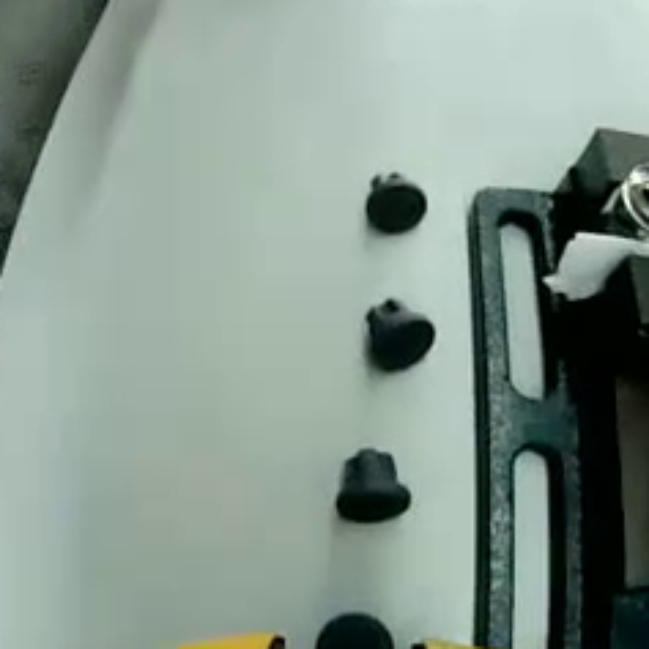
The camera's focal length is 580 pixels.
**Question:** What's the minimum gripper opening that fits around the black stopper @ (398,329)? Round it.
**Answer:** ~2 centimetres

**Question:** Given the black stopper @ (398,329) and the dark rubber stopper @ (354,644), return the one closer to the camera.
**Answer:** The dark rubber stopper

